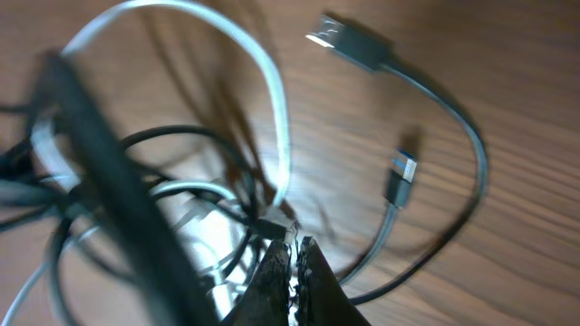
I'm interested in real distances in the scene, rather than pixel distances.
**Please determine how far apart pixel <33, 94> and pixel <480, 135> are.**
Around 10.9 inches.

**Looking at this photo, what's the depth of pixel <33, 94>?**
It's 7.7 inches away.

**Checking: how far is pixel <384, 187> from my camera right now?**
Maybe 6.7 inches.

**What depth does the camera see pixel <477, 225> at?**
About 6.5 inches from the camera.

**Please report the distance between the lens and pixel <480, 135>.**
Estimated at 6.0 inches.

